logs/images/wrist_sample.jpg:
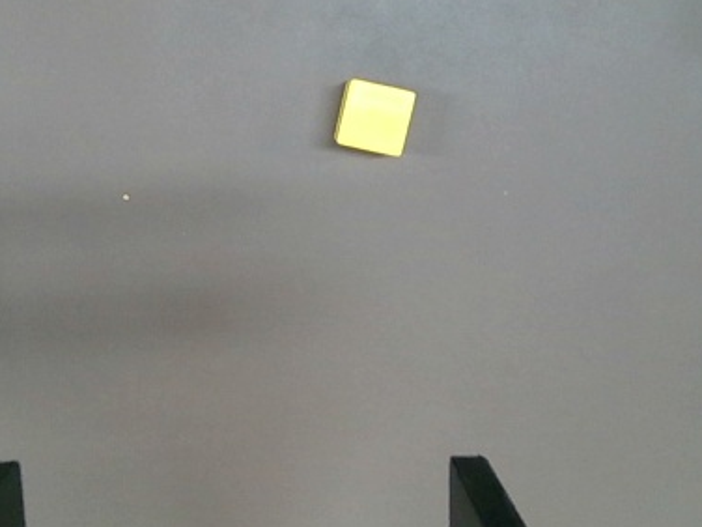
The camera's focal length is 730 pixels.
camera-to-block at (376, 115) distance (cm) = 54.9
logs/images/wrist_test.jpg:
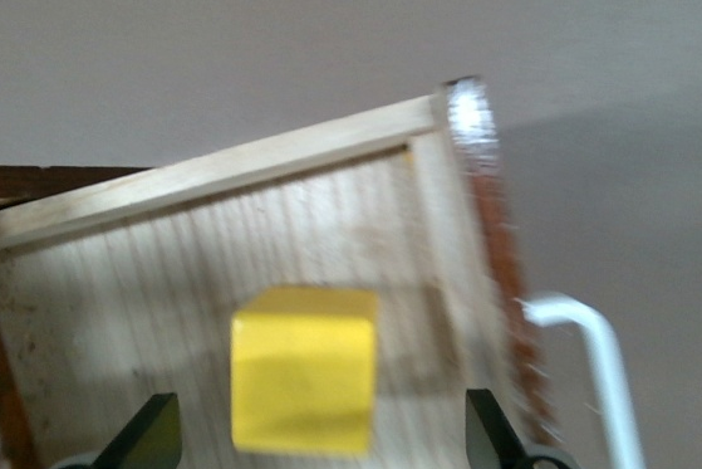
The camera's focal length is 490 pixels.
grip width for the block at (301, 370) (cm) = 4.7
